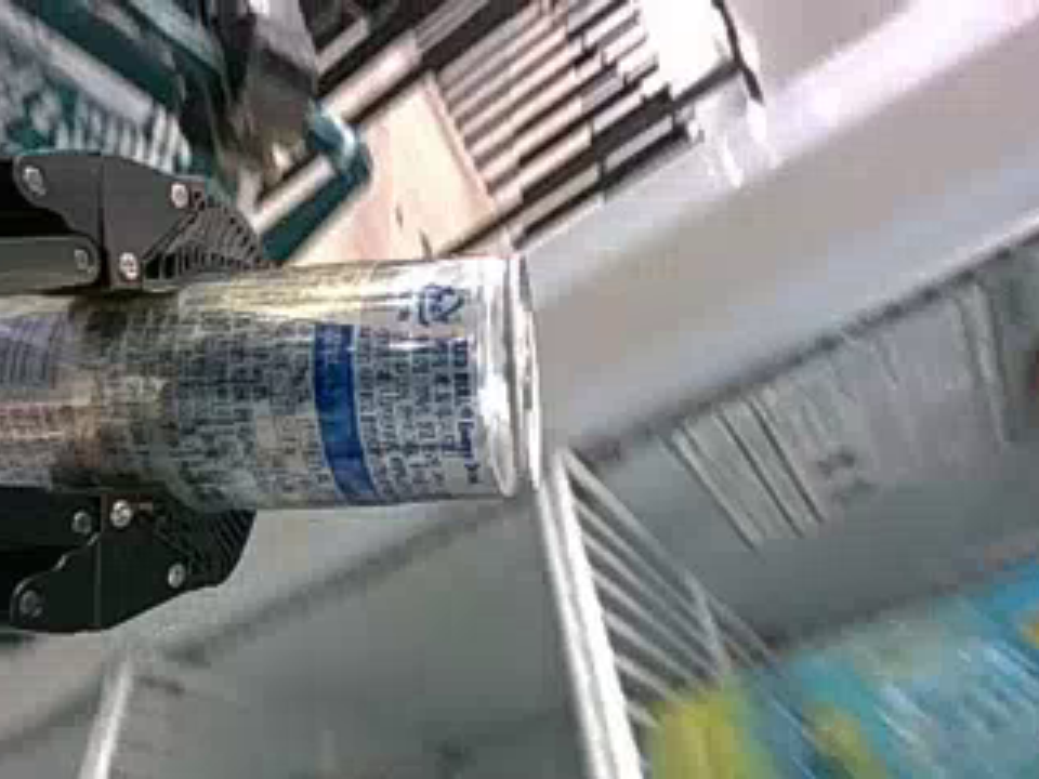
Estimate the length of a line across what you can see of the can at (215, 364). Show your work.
Real size ≈ 4.9 cm
Endpoints: (211, 284), (223, 508)
Size in pixels = √((223 - 211)² + (508 - 284)²) = 224 px
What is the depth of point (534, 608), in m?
0.351
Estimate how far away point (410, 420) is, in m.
0.140
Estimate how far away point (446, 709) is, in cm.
41.3
